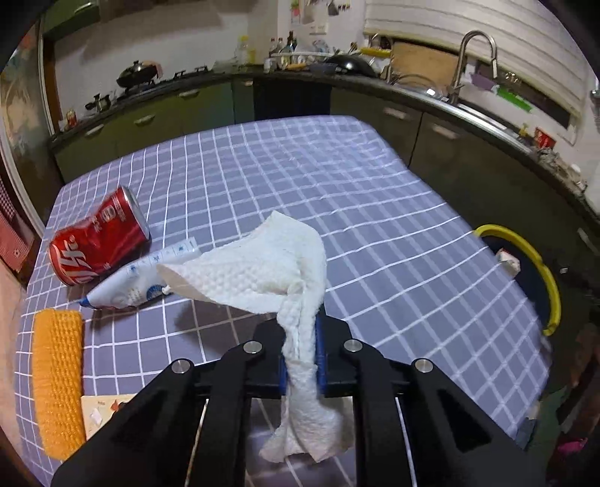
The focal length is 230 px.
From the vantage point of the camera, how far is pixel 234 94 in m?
1.26

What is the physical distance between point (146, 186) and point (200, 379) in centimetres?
31.8

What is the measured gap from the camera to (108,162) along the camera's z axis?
96.7 cm

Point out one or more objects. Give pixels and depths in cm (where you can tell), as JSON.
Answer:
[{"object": "dented red cola can", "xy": [99, 240], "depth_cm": 14.7}, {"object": "yellow brush", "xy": [58, 382]}, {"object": "checked tablecloth", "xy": [338, 195], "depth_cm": 26.2}, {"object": "printed packet", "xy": [101, 412]}, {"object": "crumpled white-and-blue wrapper", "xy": [131, 289], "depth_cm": 14.2}, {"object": "white paper towel", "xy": [263, 274], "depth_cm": 11.3}]

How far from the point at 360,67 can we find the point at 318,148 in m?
0.95

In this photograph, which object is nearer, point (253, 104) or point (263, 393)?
point (263, 393)

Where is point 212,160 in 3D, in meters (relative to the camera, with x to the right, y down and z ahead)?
(-0.134, -0.136, 0.326)

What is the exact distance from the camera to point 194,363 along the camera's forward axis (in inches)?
5.11

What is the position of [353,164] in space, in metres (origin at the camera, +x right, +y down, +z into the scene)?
(0.083, -0.123, 0.321)

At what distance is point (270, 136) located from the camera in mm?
369

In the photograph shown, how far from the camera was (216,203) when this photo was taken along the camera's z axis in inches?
9.71

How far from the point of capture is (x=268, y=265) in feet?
0.38

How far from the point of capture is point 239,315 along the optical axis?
158 mm

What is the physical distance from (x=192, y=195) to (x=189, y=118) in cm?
132.8

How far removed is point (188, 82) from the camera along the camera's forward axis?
1.04 meters

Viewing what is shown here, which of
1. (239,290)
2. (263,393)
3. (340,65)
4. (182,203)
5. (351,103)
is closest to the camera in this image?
(263,393)

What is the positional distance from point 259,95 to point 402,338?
4.518 feet

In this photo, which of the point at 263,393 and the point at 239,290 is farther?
the point at 239,290
